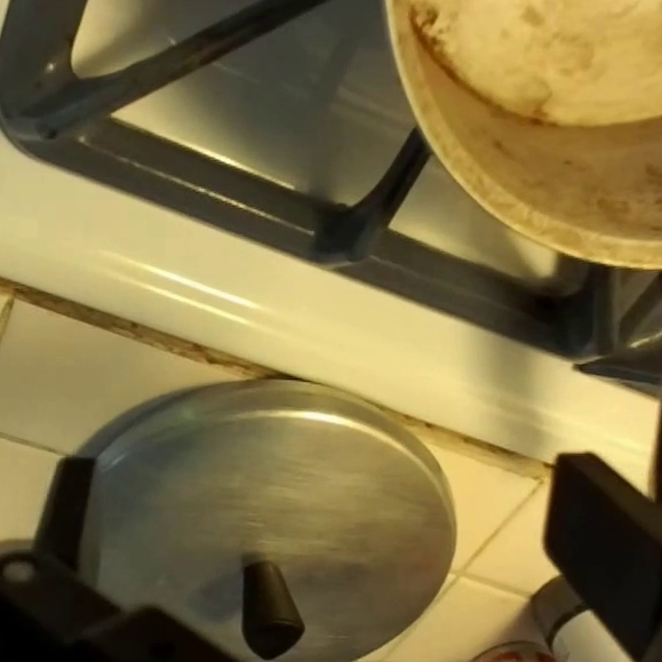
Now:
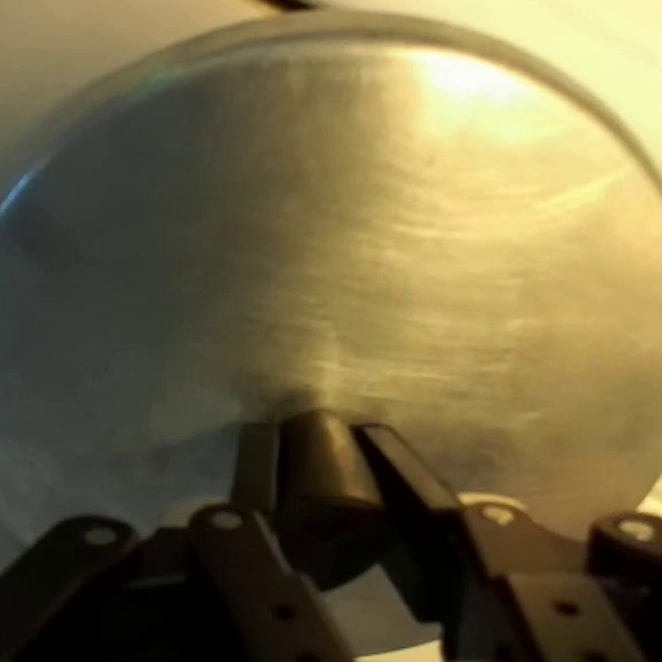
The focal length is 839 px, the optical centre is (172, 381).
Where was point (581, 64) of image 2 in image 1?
[396, 383]
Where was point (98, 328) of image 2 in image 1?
[158, 532]
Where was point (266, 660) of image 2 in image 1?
on the gripper
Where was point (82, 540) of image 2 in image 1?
on the gripper
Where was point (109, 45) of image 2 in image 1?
[157, 389]
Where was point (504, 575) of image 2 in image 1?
on the gripper
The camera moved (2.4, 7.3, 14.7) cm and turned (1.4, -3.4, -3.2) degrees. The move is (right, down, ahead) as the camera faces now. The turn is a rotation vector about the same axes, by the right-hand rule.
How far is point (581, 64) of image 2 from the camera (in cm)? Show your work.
Match in image 1: (396, 383)
Lens distortion: small
With the camera's turn undone = (396, 383) rotated by (-1.4, 3.4, 3.2) degrees = (449, 418)
Parallax in y = 418 − 64 = 354 px
Pixels from centre = 418 − 381 = 37 px
Depth = (focal length × move down − pixels from centre × move ahead) ÷ parallax = (839 × 7.3 − 37 × 14.7) ÷ 354 = (6124.7 − 543.9) ÷ 354 = 5580.8 ÷ 354 = 15.8 cm
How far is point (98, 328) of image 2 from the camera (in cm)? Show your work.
Match in image 1: (158, 532)
Lens distortion: small
With the camera's turn undone = (158, 532) rotated by (-1.4, 3.4, 3.2) degrees = (199, 554)
Parallax in y = 554 − 328 = 226 px
Pixels from centre = 554 − 381 = 173 px
Depth = (focal length × move down − pixels from centre × move ahead) ÷ parallax = (839 × 7.3 − 173 × 14.7) ÷ 226 = (6124.7 − 2543.1) ÷ 226 = 3581.6 ÷ 226 = 15.8 cm
